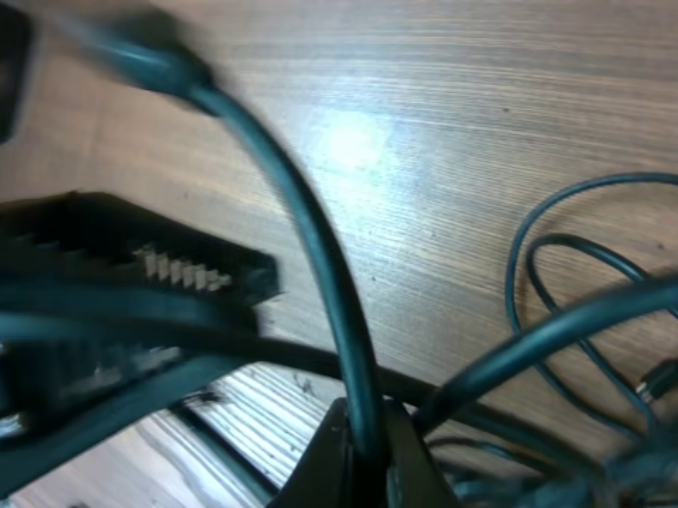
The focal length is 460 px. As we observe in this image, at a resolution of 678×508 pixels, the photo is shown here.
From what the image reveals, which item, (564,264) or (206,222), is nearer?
(564,264)

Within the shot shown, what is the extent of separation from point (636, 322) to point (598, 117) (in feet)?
0.414

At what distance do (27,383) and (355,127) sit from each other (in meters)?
0.292

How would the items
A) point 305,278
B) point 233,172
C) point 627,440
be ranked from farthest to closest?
point 233,172 → point 305,278 → point 627,440

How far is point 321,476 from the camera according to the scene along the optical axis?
63mm

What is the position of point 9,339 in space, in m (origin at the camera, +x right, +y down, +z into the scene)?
(-0.077, 0.020, 0.112)

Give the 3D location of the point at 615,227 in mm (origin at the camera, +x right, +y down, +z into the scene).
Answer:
(165, -16, 261)

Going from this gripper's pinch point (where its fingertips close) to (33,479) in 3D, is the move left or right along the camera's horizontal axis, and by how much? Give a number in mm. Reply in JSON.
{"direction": "left", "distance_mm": 81}

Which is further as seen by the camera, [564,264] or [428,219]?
[428,219]

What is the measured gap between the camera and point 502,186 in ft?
0.977

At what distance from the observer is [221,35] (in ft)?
1.483

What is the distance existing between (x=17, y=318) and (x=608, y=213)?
284 millimetres

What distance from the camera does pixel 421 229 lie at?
12.76 inches

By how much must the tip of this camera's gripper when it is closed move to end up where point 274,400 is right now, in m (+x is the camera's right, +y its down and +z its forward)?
(-0.058, 0.083, 0.279)

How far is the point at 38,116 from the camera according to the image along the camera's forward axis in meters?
0.607

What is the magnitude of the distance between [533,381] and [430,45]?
0.247 metres

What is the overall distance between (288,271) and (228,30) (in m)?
0.249

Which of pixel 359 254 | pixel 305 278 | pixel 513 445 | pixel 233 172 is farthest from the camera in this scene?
pixel 233 172

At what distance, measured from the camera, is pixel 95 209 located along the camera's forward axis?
0.165 m

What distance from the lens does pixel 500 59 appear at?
0.307 meters

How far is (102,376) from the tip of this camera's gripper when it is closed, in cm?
7.2

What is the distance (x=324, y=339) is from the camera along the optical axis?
355 millimetres

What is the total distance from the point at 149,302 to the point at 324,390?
253 mm

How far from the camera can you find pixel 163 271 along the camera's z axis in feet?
0.533

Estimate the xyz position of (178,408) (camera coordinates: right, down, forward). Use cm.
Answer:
(-14.5, 14.1, 42.8)

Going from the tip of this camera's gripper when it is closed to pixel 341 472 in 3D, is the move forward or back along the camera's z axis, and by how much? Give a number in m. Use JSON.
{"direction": "back", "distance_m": 0.031}
